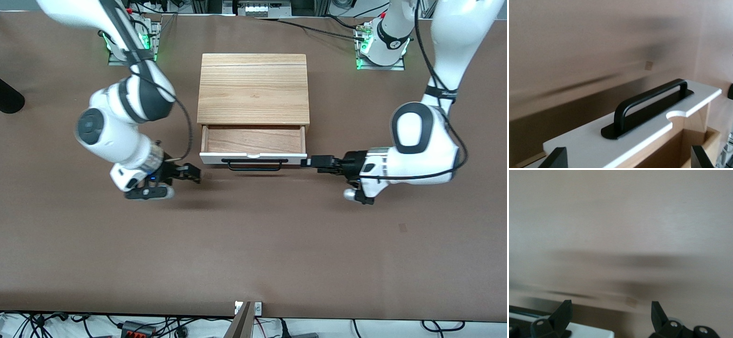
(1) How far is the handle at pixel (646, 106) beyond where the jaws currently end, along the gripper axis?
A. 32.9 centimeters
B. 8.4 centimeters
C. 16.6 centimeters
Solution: C. 16.6 centimeters
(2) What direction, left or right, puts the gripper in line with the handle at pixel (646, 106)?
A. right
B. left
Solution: A. right
